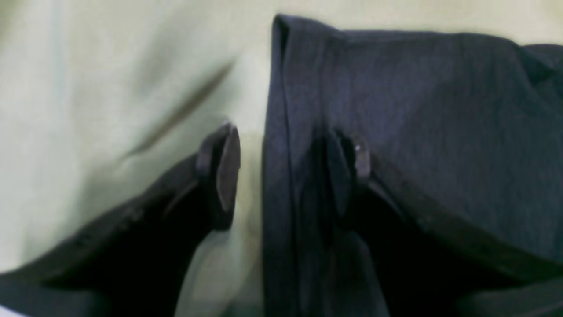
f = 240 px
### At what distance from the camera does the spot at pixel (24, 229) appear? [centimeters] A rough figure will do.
11 centimeters

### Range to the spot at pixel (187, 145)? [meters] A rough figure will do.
0.12 meters

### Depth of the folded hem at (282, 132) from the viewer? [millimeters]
116 millimeters

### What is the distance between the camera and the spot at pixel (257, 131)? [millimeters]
118 millimeters

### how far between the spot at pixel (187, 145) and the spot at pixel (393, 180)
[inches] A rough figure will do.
4 inches

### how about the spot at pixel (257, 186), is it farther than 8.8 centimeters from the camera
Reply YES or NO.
YES

